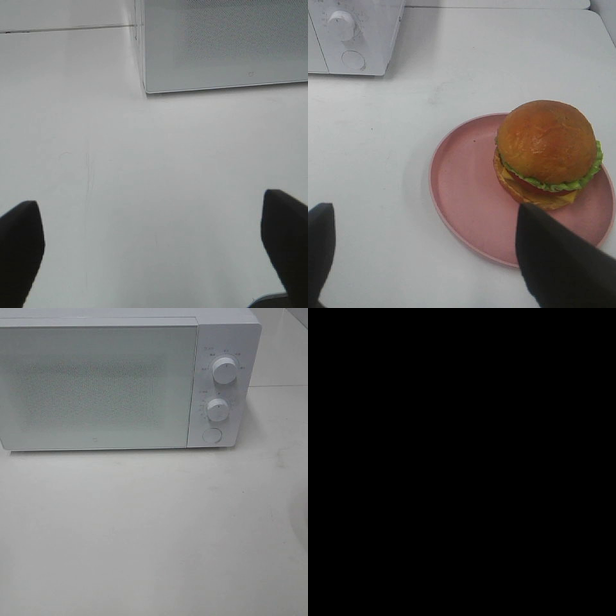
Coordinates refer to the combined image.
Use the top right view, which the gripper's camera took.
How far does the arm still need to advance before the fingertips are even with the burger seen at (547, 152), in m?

0.198 m

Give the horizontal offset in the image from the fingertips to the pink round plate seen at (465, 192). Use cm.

right 5.3 cm

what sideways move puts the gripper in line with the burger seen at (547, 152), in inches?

right 5.0 in

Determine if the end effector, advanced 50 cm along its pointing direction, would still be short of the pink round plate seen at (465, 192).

no

